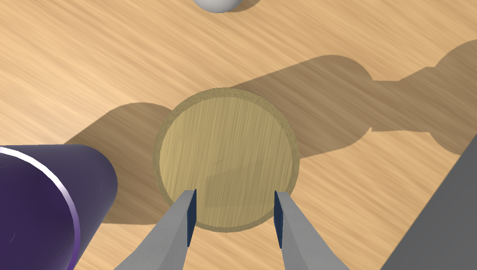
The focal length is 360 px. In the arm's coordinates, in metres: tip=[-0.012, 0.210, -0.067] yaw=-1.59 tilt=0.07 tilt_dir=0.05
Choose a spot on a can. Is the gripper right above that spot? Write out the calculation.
Can: at (226, 157)
Going straight down, the gripper lands at: (235, 197)
Error right in the image ≈ -0.004 m
Error up in the image ≈ 0.018 m
Image right, in the arm's axes = (cos(yaw), sin(yaw)) = (cos(-1.59), sin(-1.59)) = (-0.019, -1.000)
Image up, in the arm's axes = (-sin(yaw), cos(yaw)) = (1.000, -0.019)
Move = error right × image right + error up × image up = -0.004 × (-0.019, -1.000) + 0.018 × (1.000, -0.019) = (0.018, 0.004) m
Target = tip + move = (-0.012, 0.210) + (0.018, 0.004) = (0.006, 0.214) m
Length of the move = √(0.018² + 0.004²) = 0.018 m
Lined up (within 0.02 m)? 0.018 < 0.02, so yes
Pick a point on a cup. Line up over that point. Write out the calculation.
Cup: at (45, 207)
Going straight down, the gripper lands at: (235, 197)
Error right in the image ≈ -0.147 m
Error up in the image ≈ -0.045 m
Image right, in the arm's axes = (cos(yaw), sin(yaw)) = (cos(-1.59), sin(-1.59)) = (-0.019, -1.000)
Image up, in the arm's axes = (-sin(yaw), cos(yaw)) = (1.000, -0.019)
Move = error right × image right + error up × image up = -0.147 × (-0.019, -1.000) + (-0.045) × (1.000, -0.019) = (-0.042, 0.148) m
Target = tip + move = (-0.012, 0.210) + (-0.042, 0.148) = (-0.054, 0.358) m
Length of the move = √((-0.042)² + 0.148²) = 0.154 m
Lined up already (within 0.02 m)? 0.154 ≥ 0.02, so no
